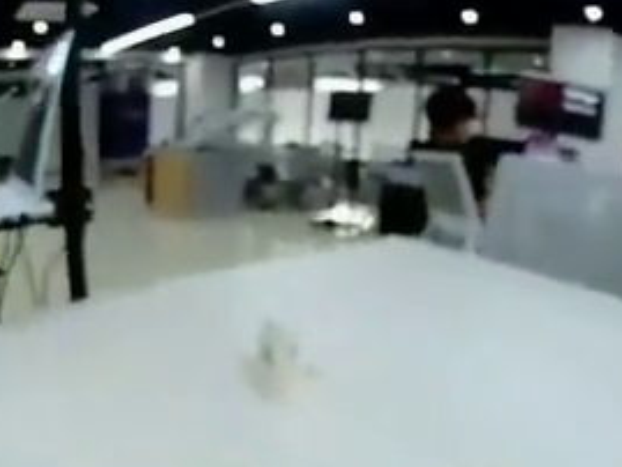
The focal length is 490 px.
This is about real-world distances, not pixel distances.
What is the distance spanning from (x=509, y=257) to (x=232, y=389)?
0.843 meters

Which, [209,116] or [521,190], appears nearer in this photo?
[521,190]

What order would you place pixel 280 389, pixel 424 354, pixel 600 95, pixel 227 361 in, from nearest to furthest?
1. pixel 280 389
2. pixel 227 361
3. pixel 424 354
4. pixel 600 95

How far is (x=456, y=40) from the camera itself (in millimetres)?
5634

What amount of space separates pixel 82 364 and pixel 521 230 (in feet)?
3.208

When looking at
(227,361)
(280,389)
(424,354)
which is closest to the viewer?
(280,389)

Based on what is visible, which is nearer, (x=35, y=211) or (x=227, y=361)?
(x=227, y=361)

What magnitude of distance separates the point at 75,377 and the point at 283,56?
20.175 ft

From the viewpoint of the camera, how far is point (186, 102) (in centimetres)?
598.3

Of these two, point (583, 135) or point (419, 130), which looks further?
point (419, 130)

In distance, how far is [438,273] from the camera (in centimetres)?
96.1

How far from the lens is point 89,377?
458 mm

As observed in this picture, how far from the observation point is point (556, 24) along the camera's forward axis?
14.896ft

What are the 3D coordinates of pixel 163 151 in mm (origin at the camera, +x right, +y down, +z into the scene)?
(-1740, -1012, 5625)

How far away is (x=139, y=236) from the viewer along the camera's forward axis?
15.228 ft

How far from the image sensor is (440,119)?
2135 mm

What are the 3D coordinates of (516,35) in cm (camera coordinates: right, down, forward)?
(240.7, -235.1, 504.3)

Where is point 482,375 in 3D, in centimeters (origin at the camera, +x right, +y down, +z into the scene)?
(20.4, 16.1, 53.5)

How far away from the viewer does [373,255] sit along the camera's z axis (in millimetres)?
1074

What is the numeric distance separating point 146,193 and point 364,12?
11.870ft

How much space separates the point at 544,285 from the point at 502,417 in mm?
594

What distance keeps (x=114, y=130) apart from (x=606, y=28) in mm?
5928

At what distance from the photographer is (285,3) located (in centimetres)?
580.8
